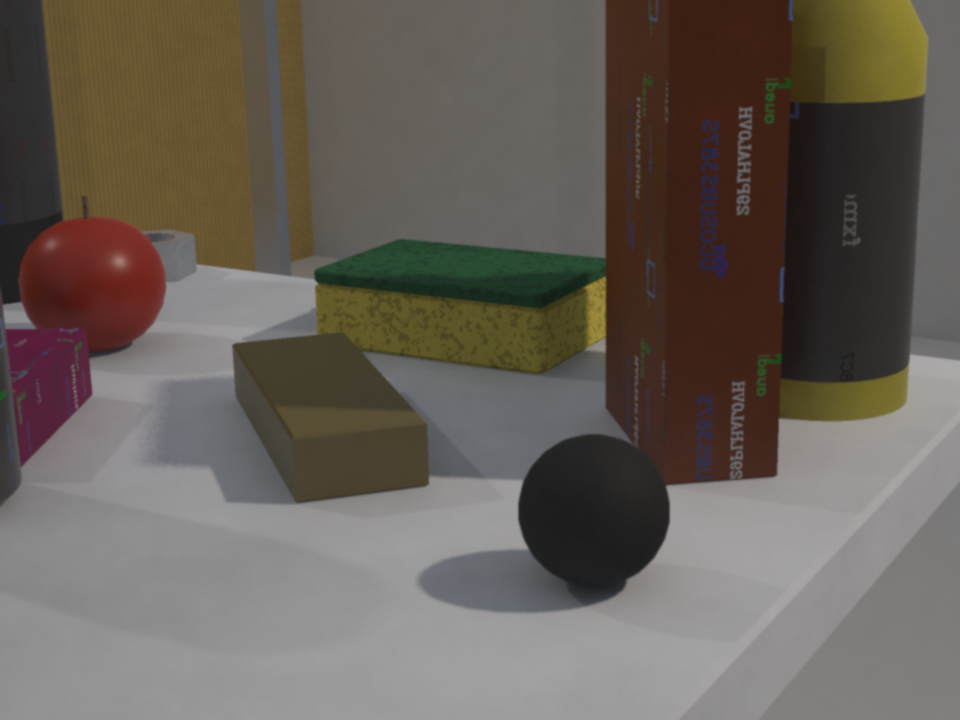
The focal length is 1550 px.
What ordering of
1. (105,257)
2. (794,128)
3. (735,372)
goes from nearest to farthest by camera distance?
(735,372), (794,128), (105,257)

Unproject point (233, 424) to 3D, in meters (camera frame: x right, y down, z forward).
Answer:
(-0.093, 0.024, 0.584)

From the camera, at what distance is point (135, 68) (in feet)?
14.18

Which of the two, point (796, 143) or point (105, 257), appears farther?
point (105, 257)

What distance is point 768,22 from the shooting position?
0.47 meters

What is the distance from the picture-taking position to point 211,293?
0.79m

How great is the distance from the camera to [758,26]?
1.556 feet

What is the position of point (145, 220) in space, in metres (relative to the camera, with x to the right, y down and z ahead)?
(-0.959, -0.400, 4.433)

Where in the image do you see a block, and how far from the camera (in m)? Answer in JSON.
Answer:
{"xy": [329, 417], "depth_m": 0.515}

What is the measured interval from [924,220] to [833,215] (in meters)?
3.48

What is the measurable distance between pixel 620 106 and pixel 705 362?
9.8 cm

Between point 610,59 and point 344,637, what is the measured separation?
0.24m

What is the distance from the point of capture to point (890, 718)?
2120 mm

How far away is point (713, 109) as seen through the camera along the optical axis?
479mm

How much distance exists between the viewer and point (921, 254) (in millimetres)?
3904

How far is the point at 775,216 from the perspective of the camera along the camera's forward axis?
0.49 m

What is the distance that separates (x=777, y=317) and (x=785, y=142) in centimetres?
5.7

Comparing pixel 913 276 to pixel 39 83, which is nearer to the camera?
pixel 913 276
